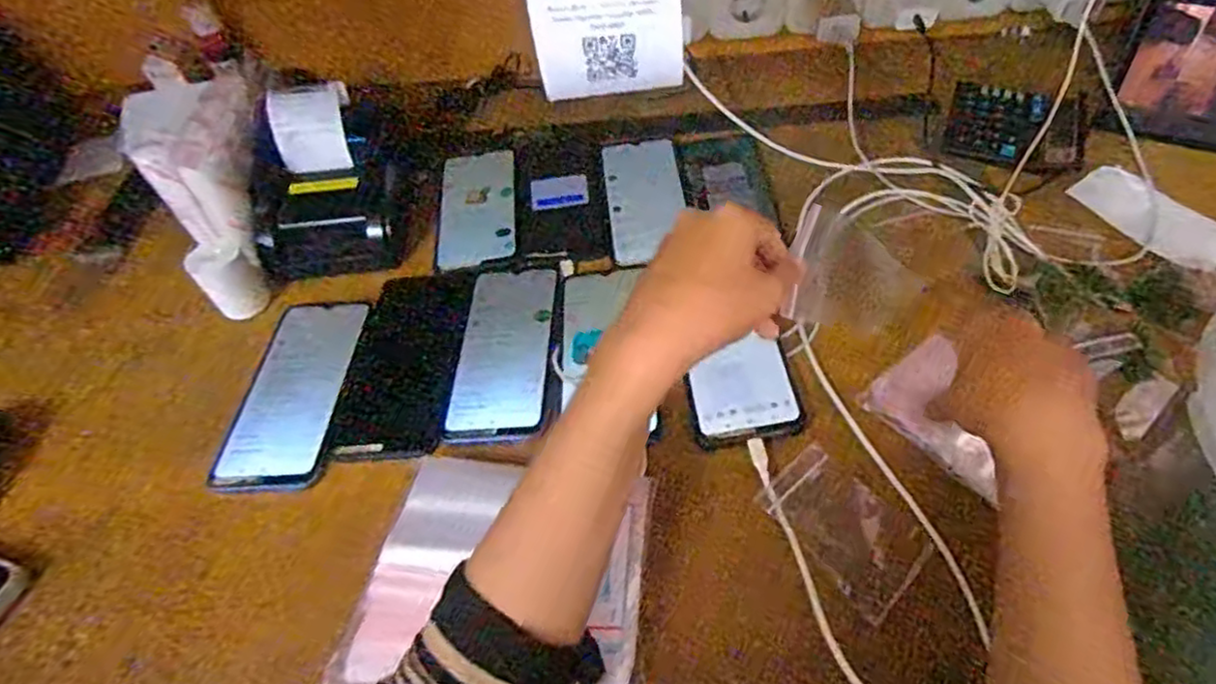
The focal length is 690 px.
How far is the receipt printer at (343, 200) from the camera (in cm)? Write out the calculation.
Edge pixels: (304, 81), (304, 280)
Real size across the view ≈ 17.4 cm
Size in pixels = 280 - 81 = 199 px
Depth = focal length * real size / size in pixels = 690 * 17.4 / 199 = 60.3 cm
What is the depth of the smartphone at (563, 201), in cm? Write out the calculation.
Edge pixels: (575, 139), (575, 263)
Real size across the view ≈ 11.7 cm
Size in pixels = 263 - 139 = 124 px
Depth = focal length * real size / size in pixels = 690 * 11.7 / 124 = 65.1 cm
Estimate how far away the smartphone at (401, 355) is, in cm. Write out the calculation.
Edge pixels: (420, 276), (377, 459)
Real size across the view ≈ 14.6 cm
Size in pixels = sqrt((420 - 377)^2 + (459 - 276)^2) = 188 px
Depth = focal length * real size / size in pixels = 690 * 14.6 / 188 = 53.6 cm
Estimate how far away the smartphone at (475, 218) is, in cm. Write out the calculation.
Edge pixels: (475, 154), (475, 268)
Real size across the view ≈ 10.6 cm
Size in pixels = 268 - 154 = 114 px
Depth = focal length * real size / size in pixels = 690 * 10.6 / 114 = 64.2 cm
